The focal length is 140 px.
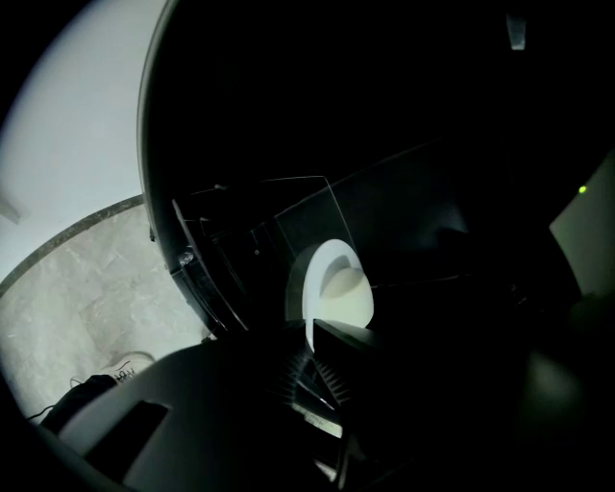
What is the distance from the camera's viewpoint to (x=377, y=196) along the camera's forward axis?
0.853 ft

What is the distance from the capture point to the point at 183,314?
44.6cm

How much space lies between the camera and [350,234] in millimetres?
325

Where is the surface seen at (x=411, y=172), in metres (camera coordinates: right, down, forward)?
(0.180, -0.132, 0.210)

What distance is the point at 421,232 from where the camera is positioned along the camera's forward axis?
0.801ft

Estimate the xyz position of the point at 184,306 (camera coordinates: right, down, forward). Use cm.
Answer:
(-50.8, 23.8, 45.3)

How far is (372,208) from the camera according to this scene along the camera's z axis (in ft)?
0.905

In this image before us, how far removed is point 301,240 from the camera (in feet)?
1.319

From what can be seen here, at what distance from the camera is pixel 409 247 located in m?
0.269

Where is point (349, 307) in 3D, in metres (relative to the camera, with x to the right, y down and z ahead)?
(0.041, 0.064, 0.143)

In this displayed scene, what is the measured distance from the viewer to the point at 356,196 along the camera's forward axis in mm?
282

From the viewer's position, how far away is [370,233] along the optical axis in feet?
0.990
